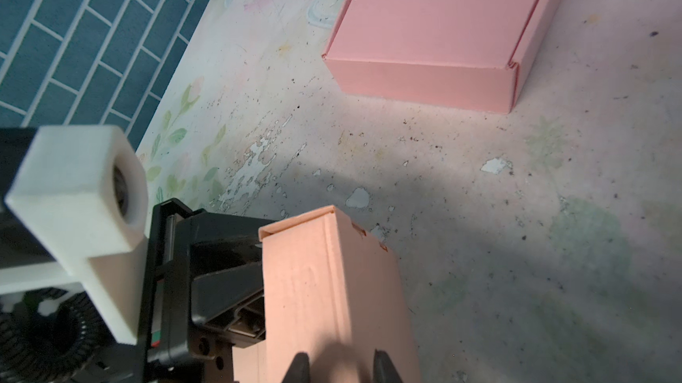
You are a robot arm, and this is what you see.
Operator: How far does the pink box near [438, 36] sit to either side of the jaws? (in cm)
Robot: 7.0 cm to the right, more or less.
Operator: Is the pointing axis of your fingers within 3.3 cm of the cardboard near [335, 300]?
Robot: yes
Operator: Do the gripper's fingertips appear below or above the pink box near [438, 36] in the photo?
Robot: The gripper's fingertips appear below the pink box near [438, 36] in the photo.
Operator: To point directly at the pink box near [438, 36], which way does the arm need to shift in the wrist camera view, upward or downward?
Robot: It's up.
